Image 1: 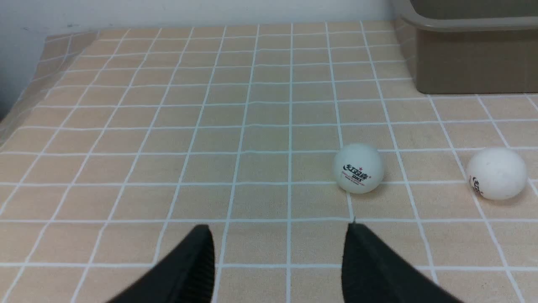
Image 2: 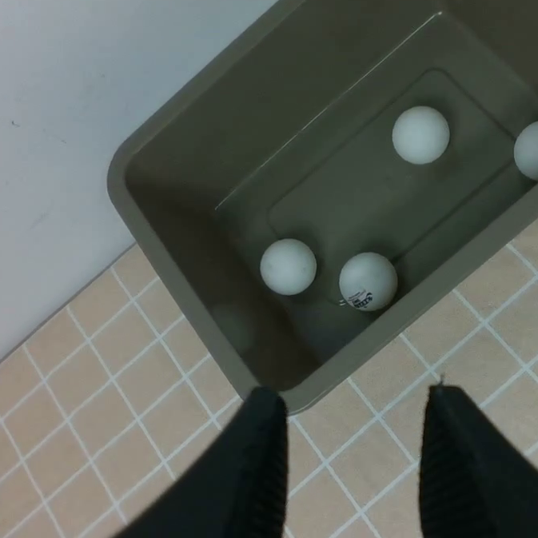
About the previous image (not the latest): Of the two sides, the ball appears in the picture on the right.
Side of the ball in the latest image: right.
